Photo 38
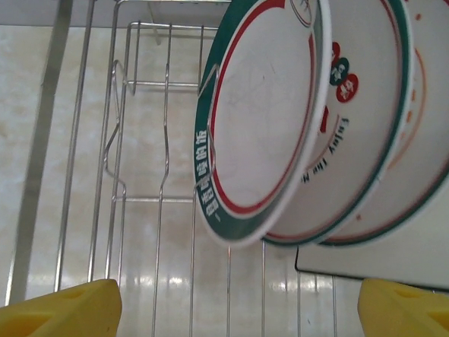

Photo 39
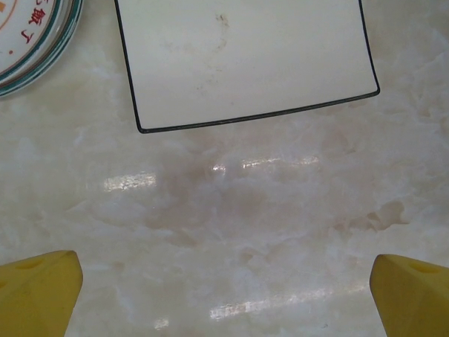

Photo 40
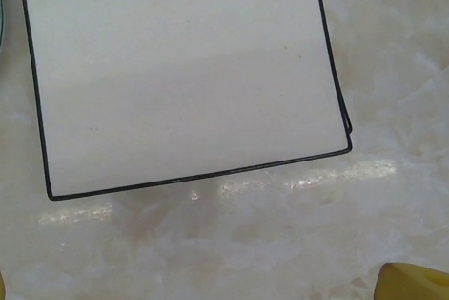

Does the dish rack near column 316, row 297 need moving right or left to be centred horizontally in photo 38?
left
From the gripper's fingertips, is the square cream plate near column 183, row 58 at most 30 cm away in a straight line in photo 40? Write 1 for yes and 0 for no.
1
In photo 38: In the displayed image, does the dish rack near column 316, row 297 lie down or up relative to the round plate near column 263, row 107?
down
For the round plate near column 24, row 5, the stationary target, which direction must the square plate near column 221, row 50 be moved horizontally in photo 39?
left
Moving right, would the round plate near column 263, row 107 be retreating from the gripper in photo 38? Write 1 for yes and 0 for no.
1
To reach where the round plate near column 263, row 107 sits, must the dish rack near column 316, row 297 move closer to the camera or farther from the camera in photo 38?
closer
